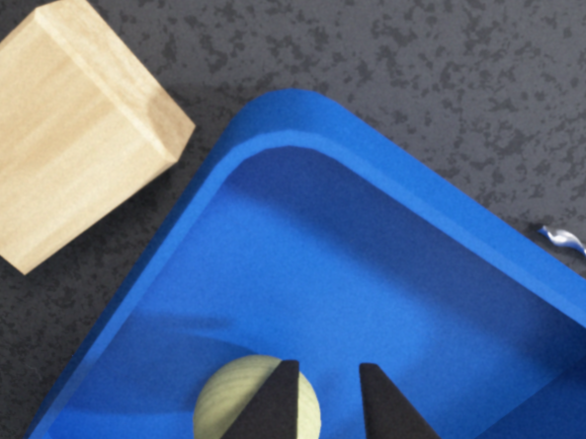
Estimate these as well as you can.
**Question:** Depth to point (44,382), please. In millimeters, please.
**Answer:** 191

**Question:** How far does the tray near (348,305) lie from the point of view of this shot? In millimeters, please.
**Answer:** 167

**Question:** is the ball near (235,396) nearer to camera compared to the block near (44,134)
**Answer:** Nope.

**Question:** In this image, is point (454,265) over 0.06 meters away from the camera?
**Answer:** Yep.

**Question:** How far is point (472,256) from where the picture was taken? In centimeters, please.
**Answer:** 15.8

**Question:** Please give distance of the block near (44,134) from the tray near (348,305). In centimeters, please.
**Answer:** 10.0

